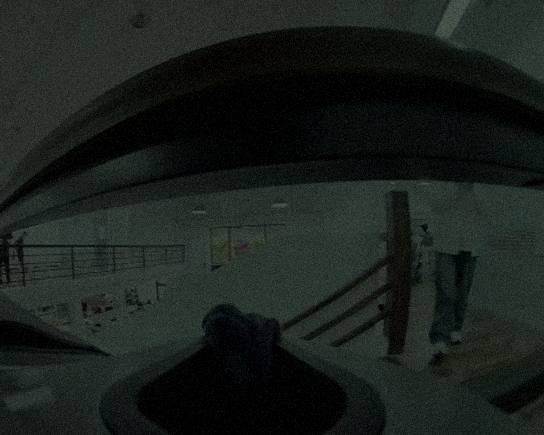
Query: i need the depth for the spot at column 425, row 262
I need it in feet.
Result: 10.9 feet
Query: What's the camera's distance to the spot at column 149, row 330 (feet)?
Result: 5.3 feet
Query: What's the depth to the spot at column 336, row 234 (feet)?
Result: 4.9 feet
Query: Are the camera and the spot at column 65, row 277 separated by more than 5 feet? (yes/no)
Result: yes
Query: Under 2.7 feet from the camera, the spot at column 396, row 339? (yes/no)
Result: no
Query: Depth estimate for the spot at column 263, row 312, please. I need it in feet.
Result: 4.8 feet
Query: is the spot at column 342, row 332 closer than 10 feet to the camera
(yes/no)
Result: yes
